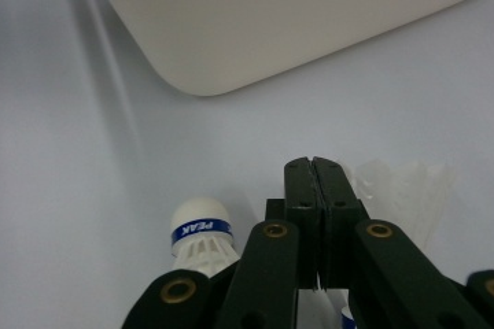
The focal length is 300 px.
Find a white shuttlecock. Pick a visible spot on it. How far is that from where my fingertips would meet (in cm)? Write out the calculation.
Where the fingertips would meet: pixel (308, 181), depth ≈ 11.2 cm
White shuttlecock: pixel (203, 251), depth ≈ 11.4 cm
Ahead = object depth − fingertip depth = 11.4 − 11.2 = 0.2 cm
Right of the fingertips ≈ -4.0 cm
Down from the fingertips ≈ 2.7 cm
Distance = √(ahead² + right² + down²) = √(0.2² + (-4.0)² + 2.7²) = 4.8 cm
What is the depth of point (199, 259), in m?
0.11
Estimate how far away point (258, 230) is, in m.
0.07
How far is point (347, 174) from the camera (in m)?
0.15
